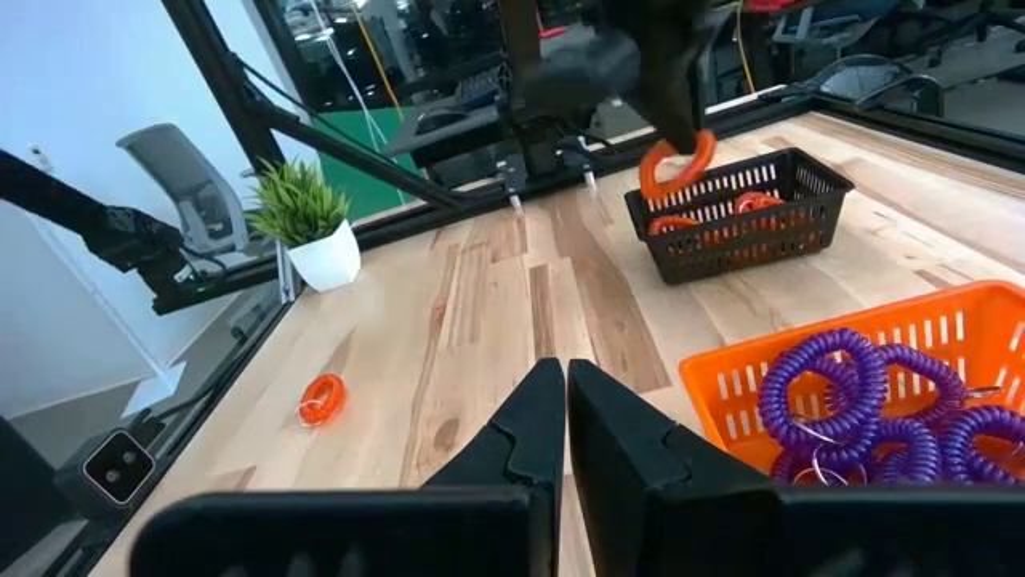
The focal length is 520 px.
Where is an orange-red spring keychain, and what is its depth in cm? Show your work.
Location: (325, 395)
Edges: (301, 421), (341, 380)
Apparent span = √((341 − 301)² + (421 − 380)²) = 57 px
Actual span ≈ 4.5 cm
Distance from the camera = focal length × actual span / apparent span = 520 × 4.5 / 57 = 41.1 cm
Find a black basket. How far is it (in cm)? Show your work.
Location: (739, 241)
Edges: (645, 241), (852, 186)
Apparent span = √((852 − 645)² + (241 − 186)²) = 214 px
Actual span ≈ 15.0 cm
Distance from the camera = focal length × actual span / apparent span = 520 × 15.0 / 214 = 36.4 cm
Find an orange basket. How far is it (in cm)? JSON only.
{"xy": [958, 322], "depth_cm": 24.4}
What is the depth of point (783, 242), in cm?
39.9
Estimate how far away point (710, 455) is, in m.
0.064
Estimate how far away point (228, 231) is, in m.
3.031
